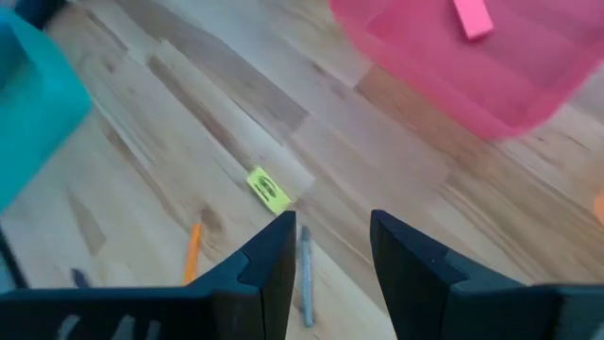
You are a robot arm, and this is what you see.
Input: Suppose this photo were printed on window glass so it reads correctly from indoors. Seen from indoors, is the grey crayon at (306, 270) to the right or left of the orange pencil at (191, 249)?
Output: Right
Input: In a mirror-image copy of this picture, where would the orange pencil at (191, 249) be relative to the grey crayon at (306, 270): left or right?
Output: Right
